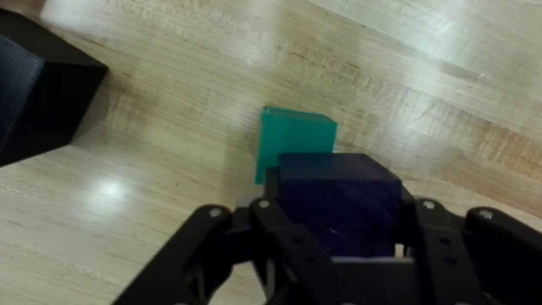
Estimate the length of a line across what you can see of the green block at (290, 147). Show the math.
True span ≈ 4.3 cm
Opposite edges: (258, 145), (332, 151)
Apparent span = √((332 - 258)² + (151 - 145)²) = 74 px
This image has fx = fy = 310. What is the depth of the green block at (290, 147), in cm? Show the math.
Depth = focal length × true span / apparent span = 310 × 4.3 / 74 = 18.0 cm
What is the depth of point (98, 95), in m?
0.22
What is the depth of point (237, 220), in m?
0.12
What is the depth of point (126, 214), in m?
0.24
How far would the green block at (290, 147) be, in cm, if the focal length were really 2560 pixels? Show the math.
Depth = focal length × true span / apparent span = 2560 × 4.3 / 74 = 148.8 cm
